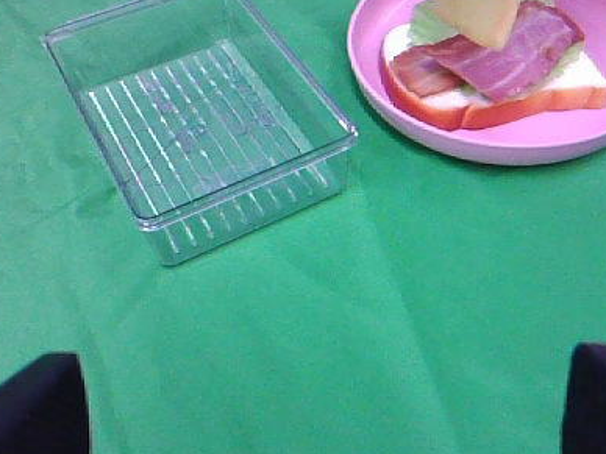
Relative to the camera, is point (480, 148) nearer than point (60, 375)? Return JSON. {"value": false}
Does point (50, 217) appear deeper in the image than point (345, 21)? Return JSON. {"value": false}
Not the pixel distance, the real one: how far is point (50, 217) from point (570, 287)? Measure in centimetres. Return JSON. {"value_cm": 30.4}
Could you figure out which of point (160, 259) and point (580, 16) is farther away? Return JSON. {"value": "point (580, 16)"}
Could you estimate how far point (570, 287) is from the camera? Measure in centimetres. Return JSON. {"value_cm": 41.8}
